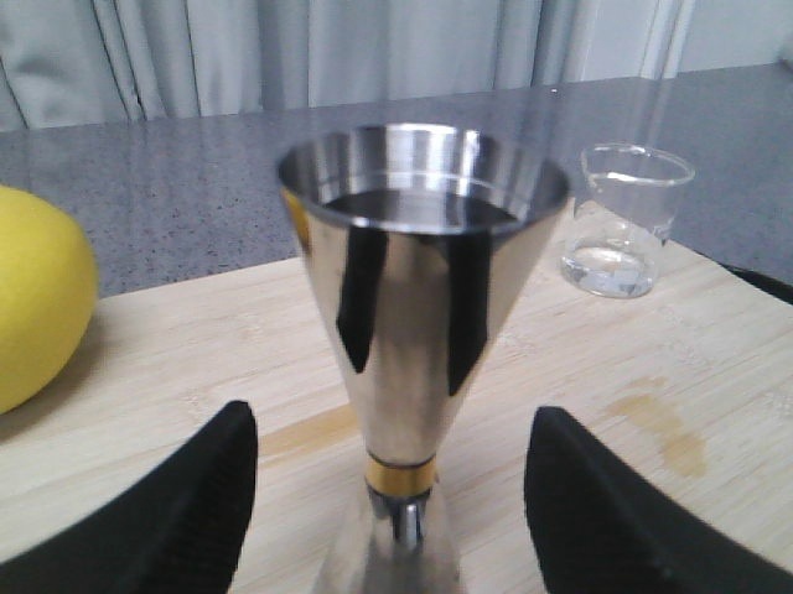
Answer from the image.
[request] In this camera frame, is the upright jigger at (415, 335) above or below where the gripper is pointing, i.e. should it move up or down?
A. down B. up
[reply] B
